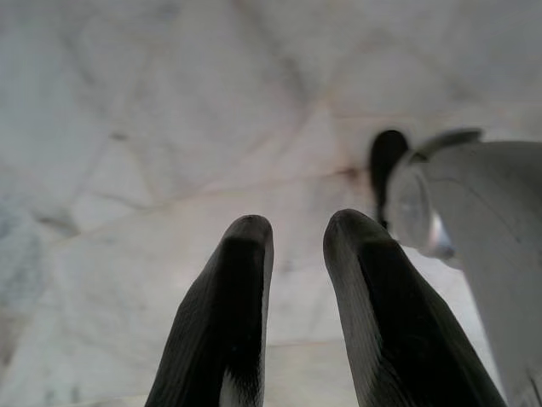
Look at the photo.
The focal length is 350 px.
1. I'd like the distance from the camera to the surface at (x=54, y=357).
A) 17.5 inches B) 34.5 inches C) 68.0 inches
B
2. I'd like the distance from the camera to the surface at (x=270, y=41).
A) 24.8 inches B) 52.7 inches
A
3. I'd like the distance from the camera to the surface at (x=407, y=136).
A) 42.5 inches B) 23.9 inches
B
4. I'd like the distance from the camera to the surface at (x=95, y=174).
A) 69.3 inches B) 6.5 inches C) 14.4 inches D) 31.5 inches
D
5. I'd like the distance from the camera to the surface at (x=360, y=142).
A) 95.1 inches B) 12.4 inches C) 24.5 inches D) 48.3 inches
C
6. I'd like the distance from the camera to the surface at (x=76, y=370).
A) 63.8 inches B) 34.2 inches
B
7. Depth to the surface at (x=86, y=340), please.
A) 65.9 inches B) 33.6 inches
B
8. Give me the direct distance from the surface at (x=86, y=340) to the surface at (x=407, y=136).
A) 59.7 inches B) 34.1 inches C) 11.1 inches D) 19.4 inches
B
